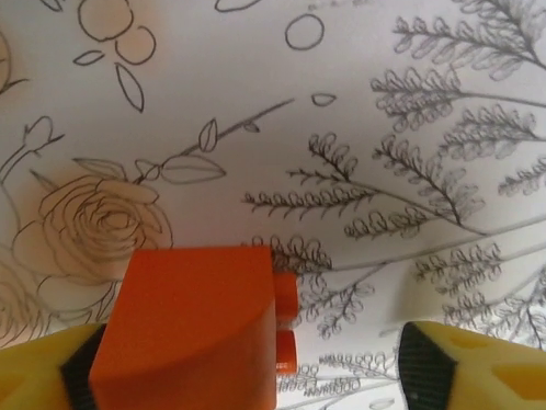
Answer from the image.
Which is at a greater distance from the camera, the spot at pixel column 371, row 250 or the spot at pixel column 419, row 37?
the spot at pixel column 371, row 250
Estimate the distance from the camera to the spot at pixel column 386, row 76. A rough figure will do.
~7 cm
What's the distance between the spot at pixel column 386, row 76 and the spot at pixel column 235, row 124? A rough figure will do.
~3 cm
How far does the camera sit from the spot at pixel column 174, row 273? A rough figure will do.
~8 cm
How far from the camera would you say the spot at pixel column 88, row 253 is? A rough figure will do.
~9 cm
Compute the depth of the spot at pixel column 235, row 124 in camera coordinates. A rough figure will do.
~8 cm
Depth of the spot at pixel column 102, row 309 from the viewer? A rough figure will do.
~10 cm
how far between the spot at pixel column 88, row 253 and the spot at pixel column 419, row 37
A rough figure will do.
~8 cm
